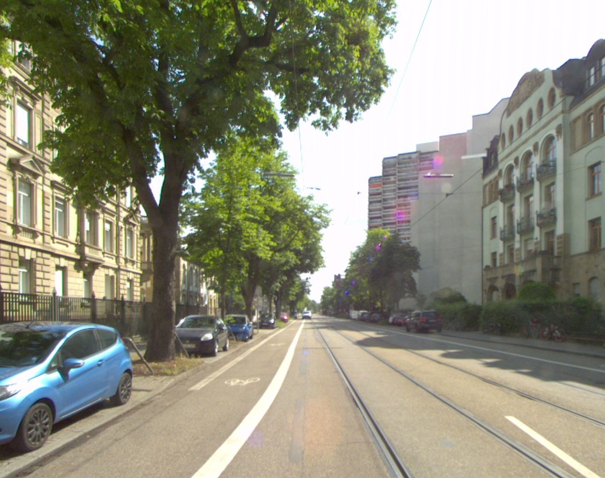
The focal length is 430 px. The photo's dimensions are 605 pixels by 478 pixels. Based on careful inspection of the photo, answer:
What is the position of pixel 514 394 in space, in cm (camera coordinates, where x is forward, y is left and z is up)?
(785, -422, -305)

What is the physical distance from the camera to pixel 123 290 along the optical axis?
32.9 meters

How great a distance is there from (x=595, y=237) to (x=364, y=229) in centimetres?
4885

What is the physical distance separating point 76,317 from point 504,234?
34.5m

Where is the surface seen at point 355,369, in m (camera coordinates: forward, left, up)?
(11.81, -1.53, -3.72)

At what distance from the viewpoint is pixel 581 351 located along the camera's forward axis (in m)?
15.3

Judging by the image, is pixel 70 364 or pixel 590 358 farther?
pixel 590 358

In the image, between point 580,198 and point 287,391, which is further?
point 580,198

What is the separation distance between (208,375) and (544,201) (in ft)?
97.8

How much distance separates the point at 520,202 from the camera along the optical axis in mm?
35518

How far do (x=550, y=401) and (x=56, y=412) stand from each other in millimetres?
7869

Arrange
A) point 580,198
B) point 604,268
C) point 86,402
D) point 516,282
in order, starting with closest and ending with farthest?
point 86,402 → point 604,268 → point 580,198 → point 516,282

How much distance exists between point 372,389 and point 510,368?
5.60 m

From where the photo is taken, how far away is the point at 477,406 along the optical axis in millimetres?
6853

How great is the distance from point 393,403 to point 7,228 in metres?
21.0

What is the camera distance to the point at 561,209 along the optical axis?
96.0 ft

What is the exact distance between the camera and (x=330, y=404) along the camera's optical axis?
23.9 ft

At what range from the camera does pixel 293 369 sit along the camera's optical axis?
39.2ft

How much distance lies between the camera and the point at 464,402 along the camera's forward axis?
7198mm

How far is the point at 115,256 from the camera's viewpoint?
32.4 meters

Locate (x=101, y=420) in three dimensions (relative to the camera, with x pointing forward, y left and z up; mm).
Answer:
(6926, 3301, -2989)

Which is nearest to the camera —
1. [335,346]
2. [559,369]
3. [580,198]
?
[559,369]

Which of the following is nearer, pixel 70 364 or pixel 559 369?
pixel 70 364
